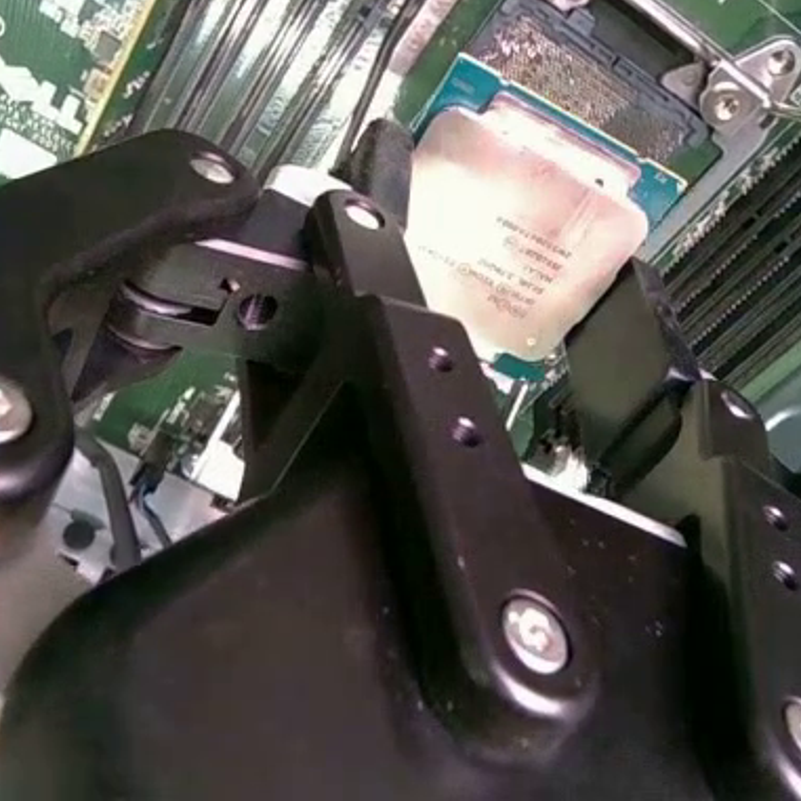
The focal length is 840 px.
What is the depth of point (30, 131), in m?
0.188
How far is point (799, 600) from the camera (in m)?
0.085
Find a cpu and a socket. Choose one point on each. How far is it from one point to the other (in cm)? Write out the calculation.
Cpu: pixel (539, 223), depth ≈ 15.0 cm
Socket: pixel (581, 68), depth ≈ 17.0 cm
Gap across the image ≈ 3.5 cm
Depth gap = 17.0 - 15.0 = 2.0 cm
Total distance = sqrt(gap across the image^2 + depth gap^2) = sqrt(3.5^2 + 2.0^2) = 4.0 cm
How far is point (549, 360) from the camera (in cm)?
21.7
